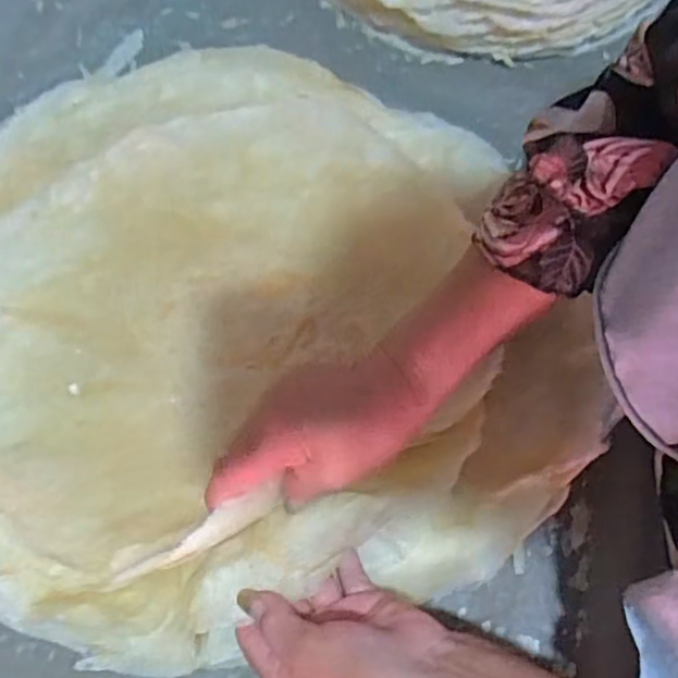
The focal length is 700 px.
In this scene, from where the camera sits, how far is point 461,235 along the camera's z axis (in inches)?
18.99

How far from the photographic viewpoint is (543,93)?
0.574m

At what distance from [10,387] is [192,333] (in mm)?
125

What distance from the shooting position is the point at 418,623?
35.0 centimetres

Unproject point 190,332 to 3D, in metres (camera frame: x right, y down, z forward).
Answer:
(-0.098, -0.003, 0.500)

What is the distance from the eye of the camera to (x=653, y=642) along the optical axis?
300 mm

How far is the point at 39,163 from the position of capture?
1.931 feet

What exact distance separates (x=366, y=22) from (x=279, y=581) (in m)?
0.477

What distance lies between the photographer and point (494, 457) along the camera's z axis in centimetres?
44.3

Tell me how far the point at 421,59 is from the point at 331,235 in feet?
0.693

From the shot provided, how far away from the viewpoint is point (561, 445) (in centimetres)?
43.2

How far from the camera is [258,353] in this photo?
0.486m

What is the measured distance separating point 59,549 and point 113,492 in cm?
4.5

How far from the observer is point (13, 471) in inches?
18.74

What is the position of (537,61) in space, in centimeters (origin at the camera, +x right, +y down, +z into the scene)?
(17.5, -23.9, 59.7)

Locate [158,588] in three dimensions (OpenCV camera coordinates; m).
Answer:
(-0.103, 0.148, 0.422)

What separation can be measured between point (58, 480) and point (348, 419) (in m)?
0.220
